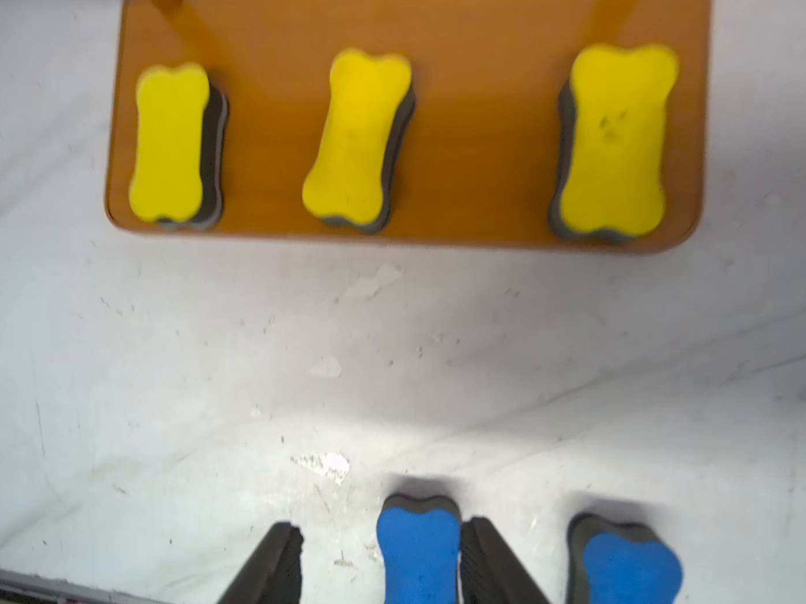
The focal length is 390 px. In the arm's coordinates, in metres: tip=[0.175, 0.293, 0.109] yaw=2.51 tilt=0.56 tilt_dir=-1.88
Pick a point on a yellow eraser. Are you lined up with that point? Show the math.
Yellow eraser: pixel (346, 188)
Where the gripper would land: (418, 442)
Offset right in the image: about -0.029 m
Offset up in the image: about 0.110 m
Image right, in the arm's axes = (cos(yaw), sin(yaw)) = (cos(2.51), sin(2.51)) = (-0.807, 0.590)
Image up, in the arm's axes = (-sin(yaw), cos(yaw)) = (-0.590, -0.807)
Move = offset right * image right + offset up * image up = -0.029 * (-0.807, 0.590) + 0.110 * (-0.590, -0.807) = (-0.041, -0.106) m
New position = tip + move = (0.175, 0.293) + (-0.041, -0.106) = (0.134, 0.187) m
Distance to move = sqrt((-0.041)^2 + (-0.106)^2) = 0.114 m
Lined up (within 0.02 m)? 0.114 >= 0.02, so no
